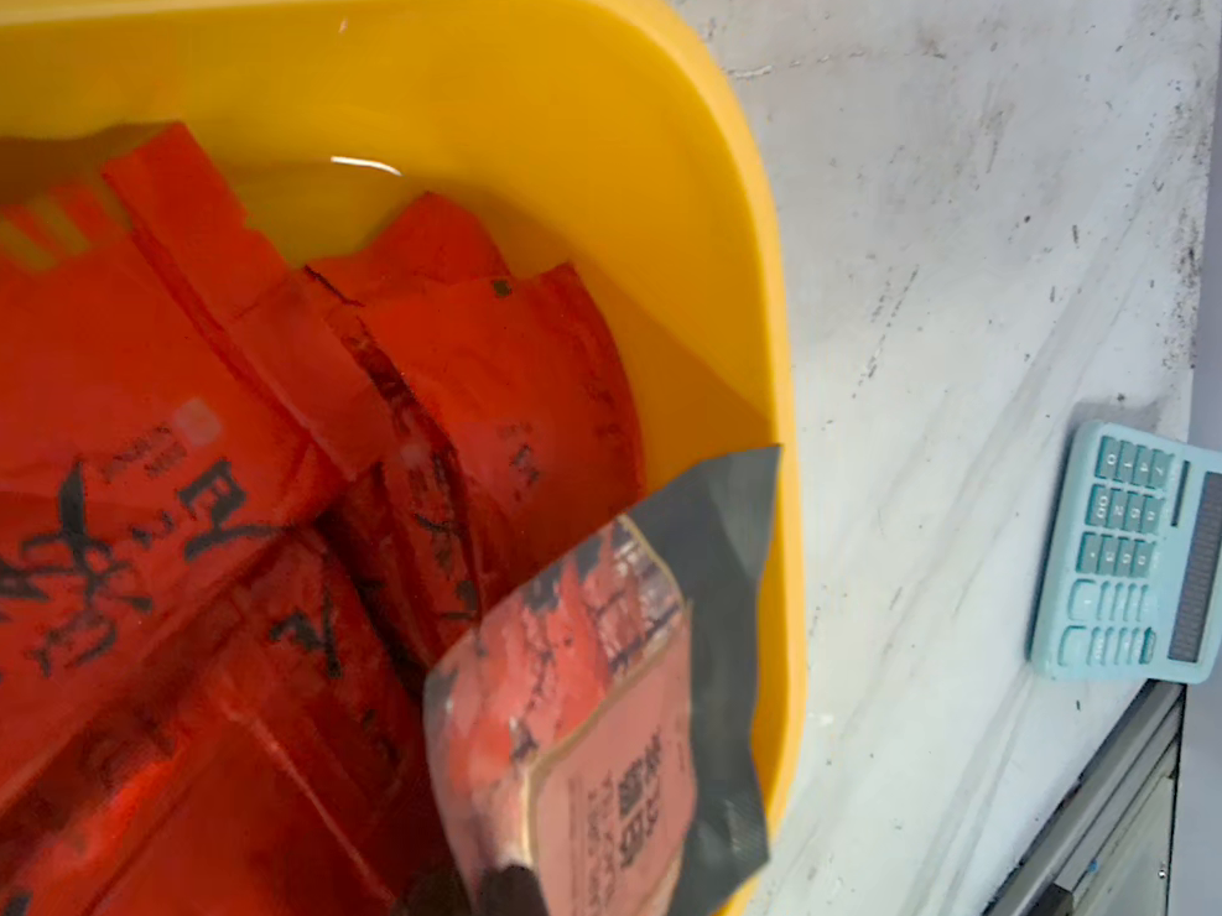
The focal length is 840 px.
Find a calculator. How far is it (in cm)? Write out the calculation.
Pixel: (1157, 500)
Opposite edges: (1118, 677), (1167, 440)
Size in pixels = √((1167 - 1118)² + (677 - 440)²) = 242 px
Actual size ≈ 11.8 cm
Distance = focal length · actual size / size in pixels = 840 · 11.8 / 242 = 41.0 cm
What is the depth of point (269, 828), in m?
0.11
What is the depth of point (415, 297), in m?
0.13
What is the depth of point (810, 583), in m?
0.28
